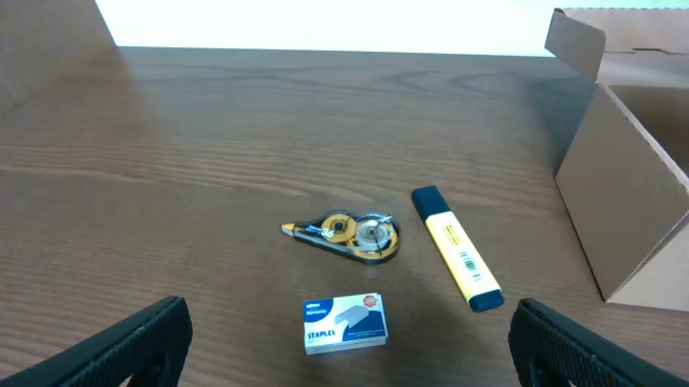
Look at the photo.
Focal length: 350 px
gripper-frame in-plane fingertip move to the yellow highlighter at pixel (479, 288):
right by 91 mm, down by 91 mm
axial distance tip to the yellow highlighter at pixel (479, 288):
116 mm
